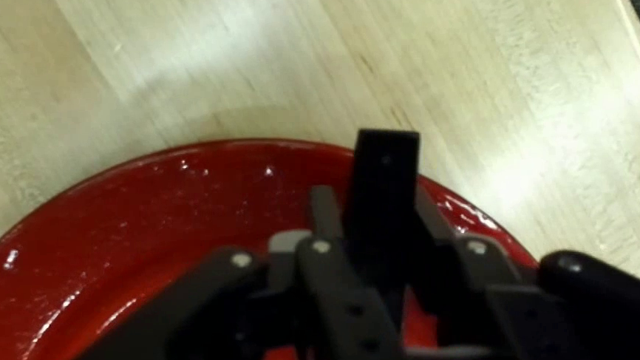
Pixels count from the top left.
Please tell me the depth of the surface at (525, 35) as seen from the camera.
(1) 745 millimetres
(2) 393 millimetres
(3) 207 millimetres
3

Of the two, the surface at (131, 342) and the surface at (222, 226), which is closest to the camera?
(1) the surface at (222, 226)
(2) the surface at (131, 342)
2

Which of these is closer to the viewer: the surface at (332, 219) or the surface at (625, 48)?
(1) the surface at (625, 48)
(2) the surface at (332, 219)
2

